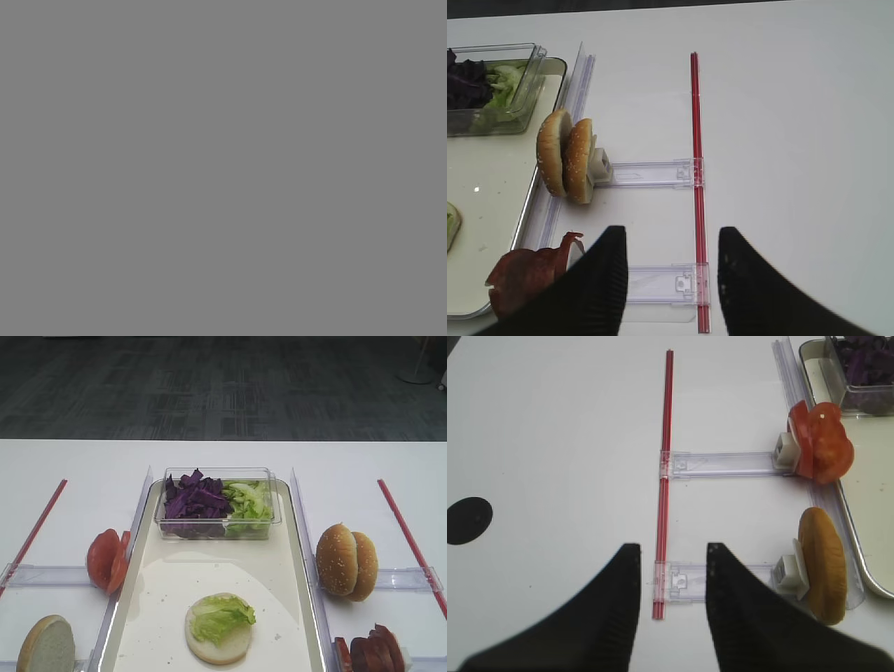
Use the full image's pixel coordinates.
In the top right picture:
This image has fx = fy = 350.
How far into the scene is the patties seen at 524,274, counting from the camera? 29.8 centimetres.
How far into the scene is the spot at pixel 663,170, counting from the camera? 41.9 centimetres.
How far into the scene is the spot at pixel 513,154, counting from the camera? 44.9 centimetres.
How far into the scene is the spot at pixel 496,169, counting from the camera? 43.6 centimetres.
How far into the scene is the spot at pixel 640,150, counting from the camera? 44.0 centimetres.
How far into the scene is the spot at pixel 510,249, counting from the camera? 35.9 centimetres.
